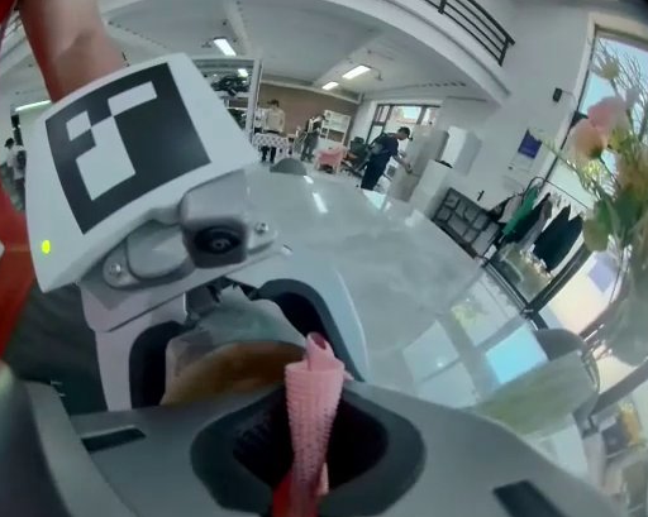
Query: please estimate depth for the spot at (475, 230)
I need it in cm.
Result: 258.0 cm.
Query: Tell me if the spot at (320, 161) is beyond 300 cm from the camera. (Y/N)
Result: Y.
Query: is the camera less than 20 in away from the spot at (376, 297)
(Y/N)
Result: Y.
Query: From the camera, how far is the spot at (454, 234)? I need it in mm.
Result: 2903 mm.
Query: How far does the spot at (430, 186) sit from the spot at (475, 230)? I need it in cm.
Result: 109.2 cm.
